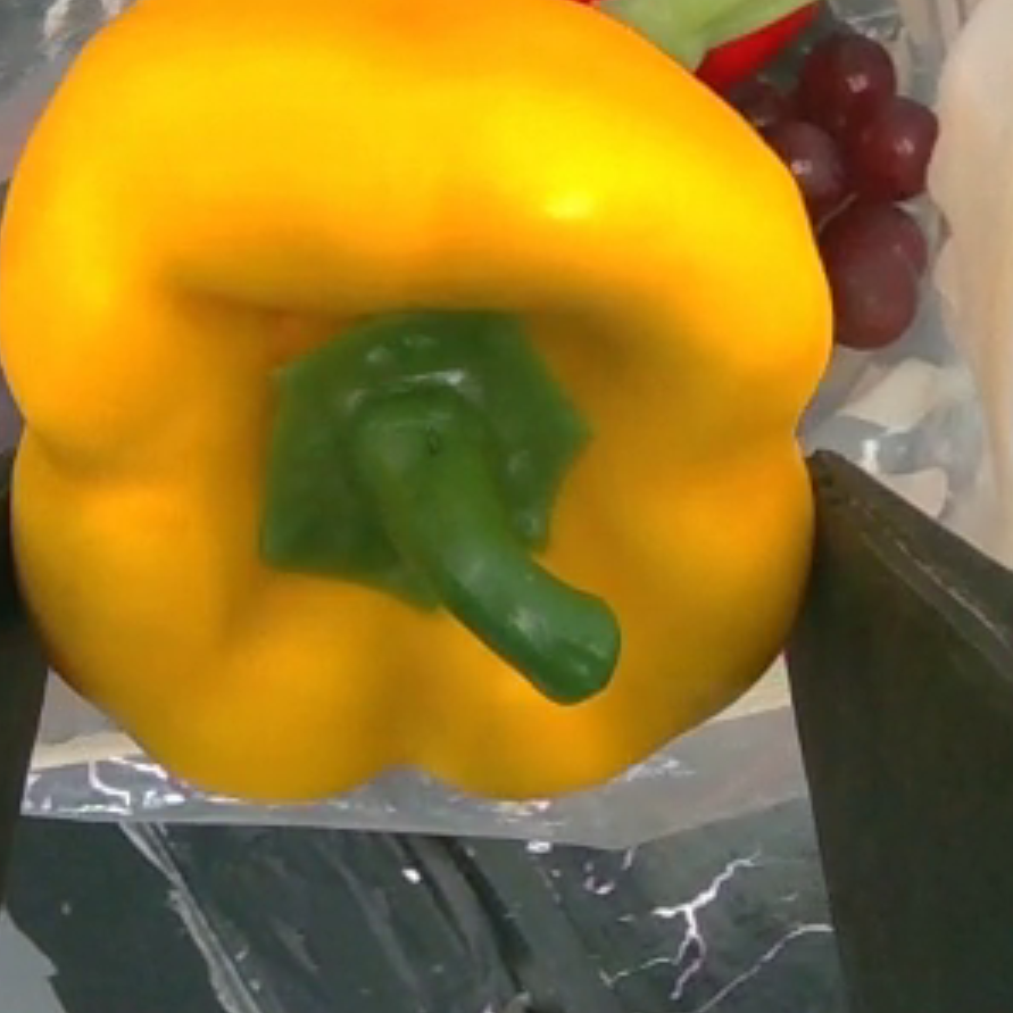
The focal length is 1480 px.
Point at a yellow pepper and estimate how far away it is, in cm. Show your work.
Location: (407, 359)
Opposite edges: (8, 378), (816, 378)
Size in pixels = 816 - 8 = 808 px
Actual size ≈ 6.2 cm
Depth = focal length × actual size / size in pixels = 1480 × 6.2 / 808 = 11.4 cm
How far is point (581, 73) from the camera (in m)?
0.11
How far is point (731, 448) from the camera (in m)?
0.12
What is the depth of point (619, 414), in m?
0.12
